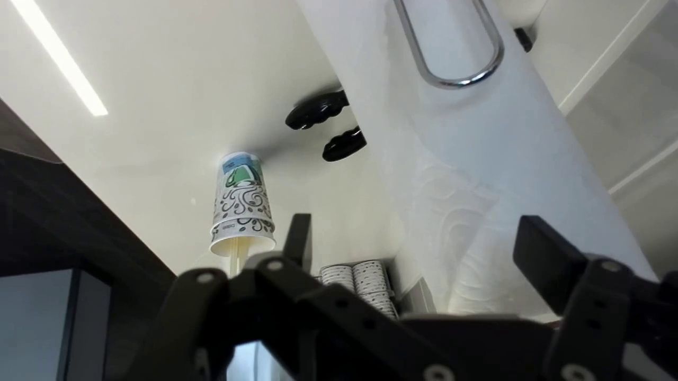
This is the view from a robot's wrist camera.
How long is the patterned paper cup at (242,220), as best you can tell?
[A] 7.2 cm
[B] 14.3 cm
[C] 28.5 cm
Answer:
B
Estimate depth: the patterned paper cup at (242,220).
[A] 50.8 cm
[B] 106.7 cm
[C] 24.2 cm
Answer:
A
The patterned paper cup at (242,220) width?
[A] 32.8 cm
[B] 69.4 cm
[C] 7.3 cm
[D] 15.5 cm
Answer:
C
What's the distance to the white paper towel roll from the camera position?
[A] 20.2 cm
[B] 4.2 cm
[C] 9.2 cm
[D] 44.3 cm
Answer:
A
